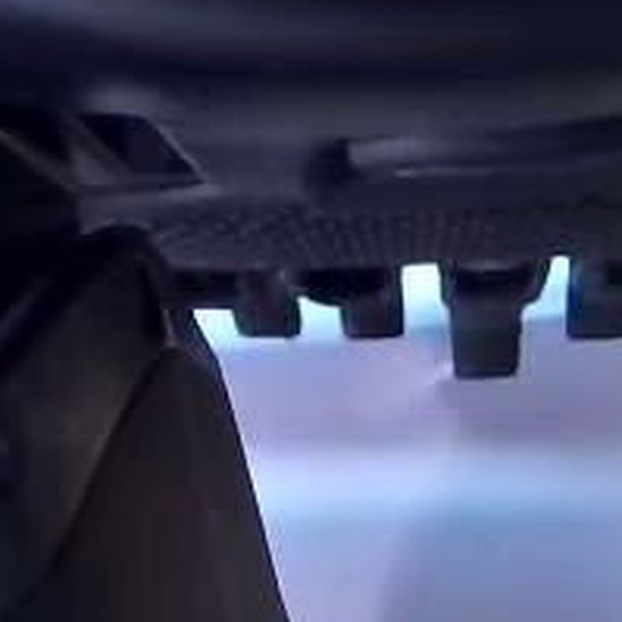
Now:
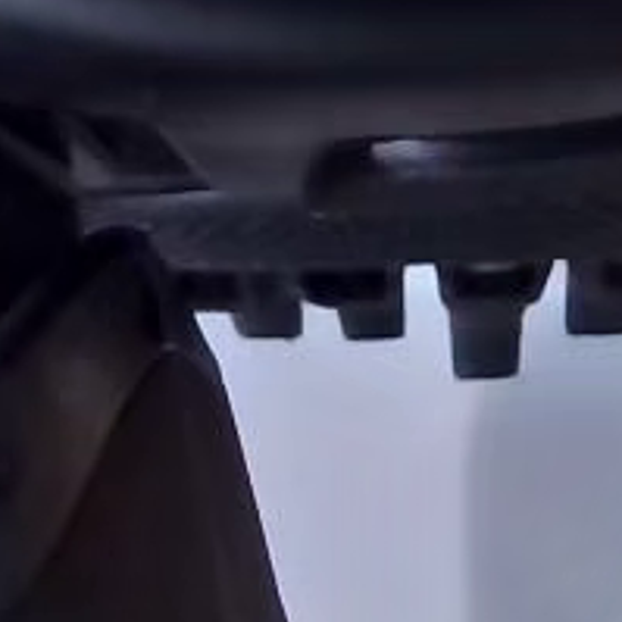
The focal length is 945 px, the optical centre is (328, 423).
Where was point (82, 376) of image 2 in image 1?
on the gripper
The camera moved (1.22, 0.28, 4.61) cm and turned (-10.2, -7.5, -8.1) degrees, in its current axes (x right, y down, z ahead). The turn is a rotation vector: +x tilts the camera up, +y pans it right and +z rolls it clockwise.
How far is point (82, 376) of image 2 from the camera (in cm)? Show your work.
Same point in image 1: it moves with the camera, so can't triangulate
Depth by eye: about 6.8 cm
